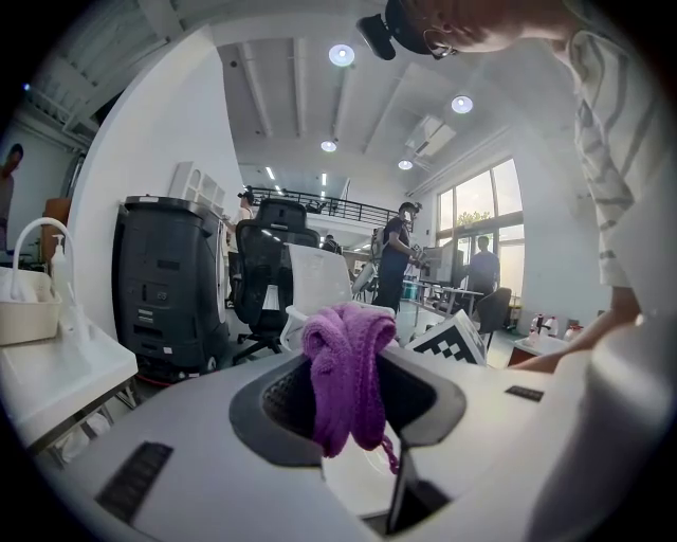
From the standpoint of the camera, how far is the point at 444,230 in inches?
204.14

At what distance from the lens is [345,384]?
0.082 m

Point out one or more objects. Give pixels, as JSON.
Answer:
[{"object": "purple cloth", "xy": [348, 369]}]

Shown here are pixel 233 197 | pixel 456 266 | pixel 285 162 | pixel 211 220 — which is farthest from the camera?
pixel 285 162

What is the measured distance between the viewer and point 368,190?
603.0 cm

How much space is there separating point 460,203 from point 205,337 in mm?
6724

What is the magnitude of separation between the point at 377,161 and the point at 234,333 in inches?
277.74

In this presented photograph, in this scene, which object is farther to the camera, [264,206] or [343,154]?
[343,154]

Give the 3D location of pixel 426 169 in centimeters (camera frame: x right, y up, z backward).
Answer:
(317.6, 377.4, -497.0)

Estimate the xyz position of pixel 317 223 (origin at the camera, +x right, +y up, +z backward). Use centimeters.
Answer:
(-87.2, 175.7, -577.6)

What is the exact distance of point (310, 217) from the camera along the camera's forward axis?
221.20 inches

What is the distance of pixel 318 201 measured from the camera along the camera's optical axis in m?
6.008

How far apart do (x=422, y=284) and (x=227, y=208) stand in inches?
140.45

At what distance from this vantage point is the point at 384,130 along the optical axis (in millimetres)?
4340

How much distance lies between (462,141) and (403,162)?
2.088 metres

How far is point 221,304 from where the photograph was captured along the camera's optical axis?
100.1 centimetres

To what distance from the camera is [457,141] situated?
3520 millimetres

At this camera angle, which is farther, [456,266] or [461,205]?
[461,205]
